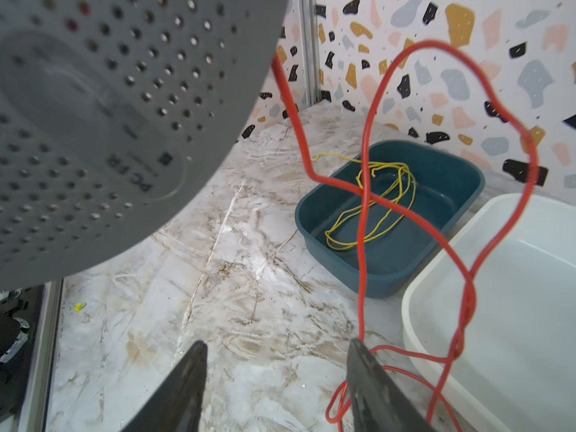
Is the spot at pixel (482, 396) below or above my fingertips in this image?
below

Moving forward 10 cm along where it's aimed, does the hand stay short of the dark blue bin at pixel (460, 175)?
yes

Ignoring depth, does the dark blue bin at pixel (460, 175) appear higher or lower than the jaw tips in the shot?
higher

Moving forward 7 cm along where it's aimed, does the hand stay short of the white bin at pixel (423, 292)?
yes

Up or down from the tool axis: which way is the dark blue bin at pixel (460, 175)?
down

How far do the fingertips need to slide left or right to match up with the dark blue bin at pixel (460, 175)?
right by 26.7 cm

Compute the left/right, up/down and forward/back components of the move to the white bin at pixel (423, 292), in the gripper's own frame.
right by 16.0 cm, down by 10.0 cm, forward by 13.3 cm

